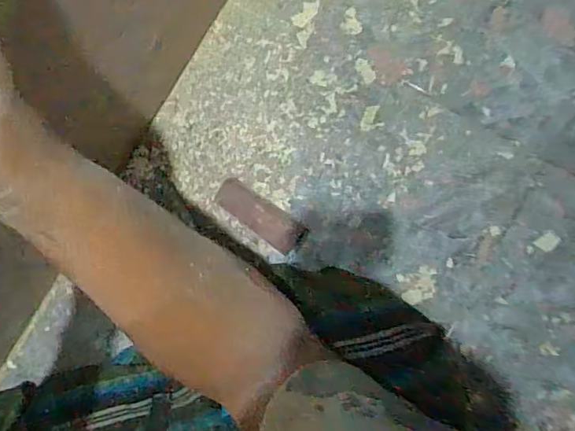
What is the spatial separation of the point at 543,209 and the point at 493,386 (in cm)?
20.3

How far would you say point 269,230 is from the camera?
563 millimetres

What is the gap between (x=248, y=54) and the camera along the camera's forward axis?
1.945 ft

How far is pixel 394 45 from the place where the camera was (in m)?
0.585

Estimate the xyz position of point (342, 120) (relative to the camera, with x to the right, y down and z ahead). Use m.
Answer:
(0.062, -0.107, 0.580)

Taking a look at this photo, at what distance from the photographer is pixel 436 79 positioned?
22.87 inches

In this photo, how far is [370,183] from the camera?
572mm

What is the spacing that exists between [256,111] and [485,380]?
0.387 m

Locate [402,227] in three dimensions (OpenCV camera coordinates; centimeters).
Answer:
(12.6, 1.3, 56.9)

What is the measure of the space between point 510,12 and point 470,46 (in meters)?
0.060

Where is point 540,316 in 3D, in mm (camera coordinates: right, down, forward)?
(270, 108, 561)

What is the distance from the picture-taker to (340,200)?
1.875ft

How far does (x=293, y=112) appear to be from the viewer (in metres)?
0.583

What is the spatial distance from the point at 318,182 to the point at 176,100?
19.1 centimetres

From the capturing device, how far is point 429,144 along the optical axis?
577mm

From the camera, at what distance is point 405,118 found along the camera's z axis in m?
0.577

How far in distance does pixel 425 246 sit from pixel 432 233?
17 mm

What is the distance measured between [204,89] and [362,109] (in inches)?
7.17
